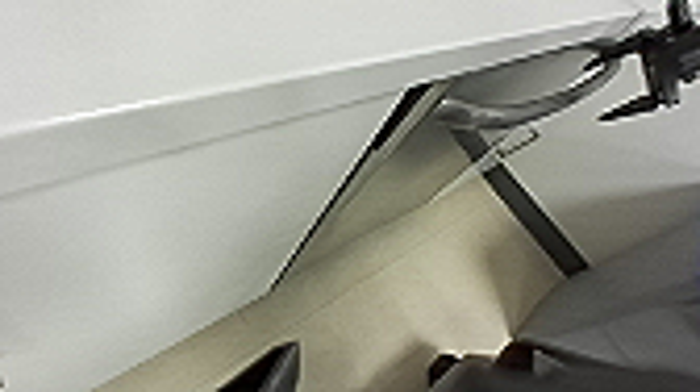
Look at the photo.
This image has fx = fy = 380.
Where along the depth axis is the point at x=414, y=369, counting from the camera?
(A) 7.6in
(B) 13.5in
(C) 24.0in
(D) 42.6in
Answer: D
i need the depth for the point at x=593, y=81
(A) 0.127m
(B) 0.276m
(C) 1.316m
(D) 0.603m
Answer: D
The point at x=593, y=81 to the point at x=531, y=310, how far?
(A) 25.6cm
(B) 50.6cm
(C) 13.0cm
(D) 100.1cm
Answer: D
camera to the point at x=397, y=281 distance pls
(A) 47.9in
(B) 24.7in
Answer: A
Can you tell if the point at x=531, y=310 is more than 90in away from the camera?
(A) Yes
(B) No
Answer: B
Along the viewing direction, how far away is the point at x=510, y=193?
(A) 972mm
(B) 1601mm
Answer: B
